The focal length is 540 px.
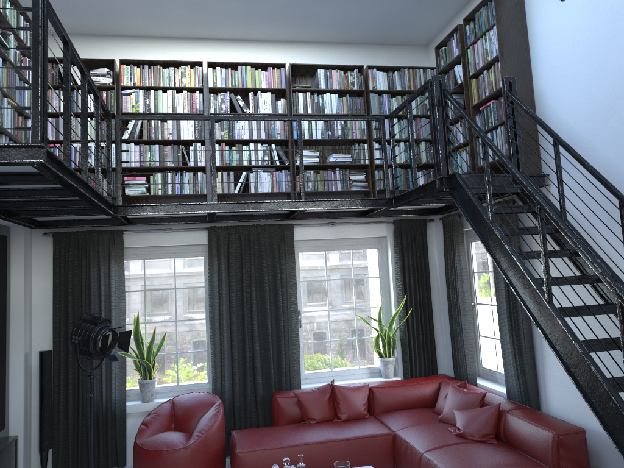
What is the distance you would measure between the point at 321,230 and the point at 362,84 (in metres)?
1.72

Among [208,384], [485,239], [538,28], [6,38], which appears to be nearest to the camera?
[485,239]

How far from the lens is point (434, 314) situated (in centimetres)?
626

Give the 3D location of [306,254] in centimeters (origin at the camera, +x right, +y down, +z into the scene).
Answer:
(-7, 48, 620)

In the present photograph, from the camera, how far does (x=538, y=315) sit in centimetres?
321

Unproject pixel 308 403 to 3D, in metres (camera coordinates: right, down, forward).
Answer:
(-0.04, 1.87, 5.30)

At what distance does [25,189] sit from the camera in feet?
12.0

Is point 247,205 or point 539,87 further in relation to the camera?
point 247,205

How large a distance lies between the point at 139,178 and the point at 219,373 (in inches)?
86.0

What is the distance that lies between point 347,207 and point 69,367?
3.15 m

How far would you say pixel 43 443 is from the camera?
5097 mm

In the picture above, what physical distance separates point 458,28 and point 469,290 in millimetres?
2662

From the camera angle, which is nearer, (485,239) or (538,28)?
(485,239)

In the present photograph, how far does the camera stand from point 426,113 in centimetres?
626

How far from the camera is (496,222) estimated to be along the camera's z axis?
500 cm

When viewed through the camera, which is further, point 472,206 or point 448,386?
point 448,386

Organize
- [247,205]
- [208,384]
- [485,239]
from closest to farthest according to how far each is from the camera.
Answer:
[485,239]
[247,205]
[208,384]

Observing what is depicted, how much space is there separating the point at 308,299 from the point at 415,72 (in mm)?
2911

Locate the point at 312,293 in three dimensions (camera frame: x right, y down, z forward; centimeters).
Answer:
(0, 92, 616)

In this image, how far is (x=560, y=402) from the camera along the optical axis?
4360 mm

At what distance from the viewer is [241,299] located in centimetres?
577

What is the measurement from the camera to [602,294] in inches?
137

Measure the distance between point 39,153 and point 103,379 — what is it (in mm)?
3451
